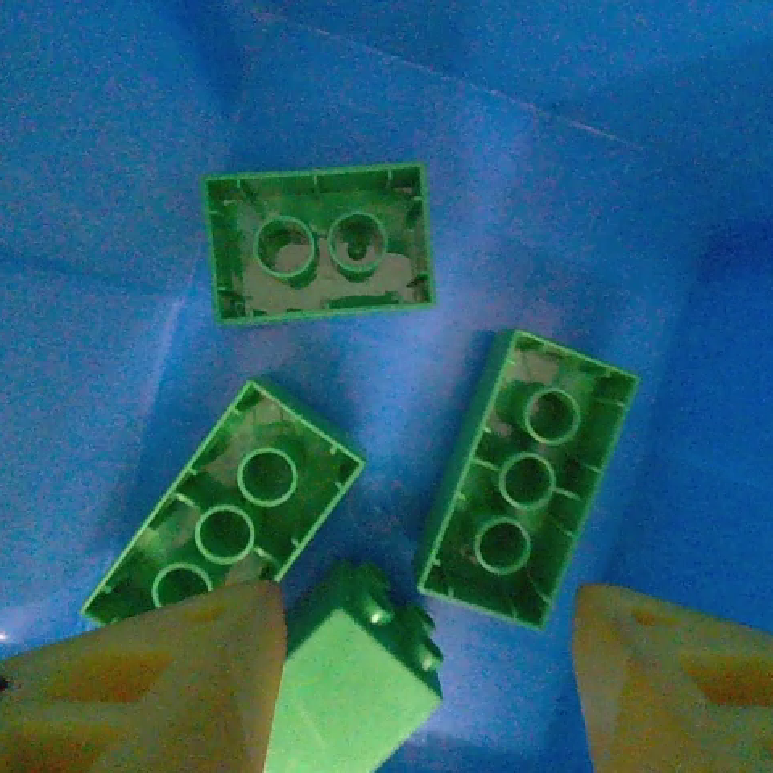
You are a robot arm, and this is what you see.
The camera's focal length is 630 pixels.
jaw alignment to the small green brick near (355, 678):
1.5 centimetres to the left, 4.2 centimetres down
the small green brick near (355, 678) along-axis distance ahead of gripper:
2.1 centimetres
